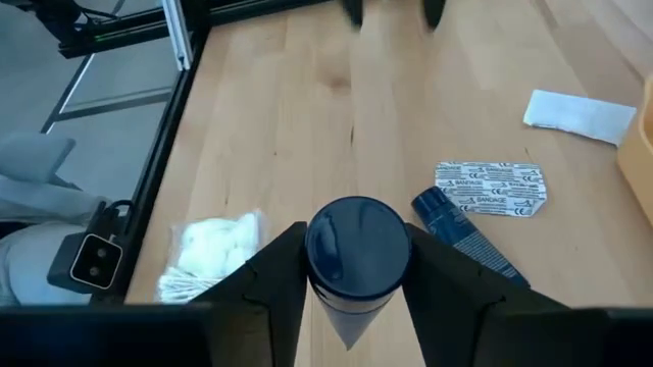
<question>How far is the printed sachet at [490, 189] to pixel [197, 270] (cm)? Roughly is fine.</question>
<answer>27</answer>
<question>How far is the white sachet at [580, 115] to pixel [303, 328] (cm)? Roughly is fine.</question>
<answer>32</answer>
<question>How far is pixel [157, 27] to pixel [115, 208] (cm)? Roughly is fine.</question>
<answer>37</answer>
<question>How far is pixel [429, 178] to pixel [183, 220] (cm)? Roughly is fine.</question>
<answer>26</answer>
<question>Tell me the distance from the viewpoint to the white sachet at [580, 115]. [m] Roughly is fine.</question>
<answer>0.31</answer>
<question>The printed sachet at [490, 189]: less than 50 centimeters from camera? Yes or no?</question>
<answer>yes</answer>
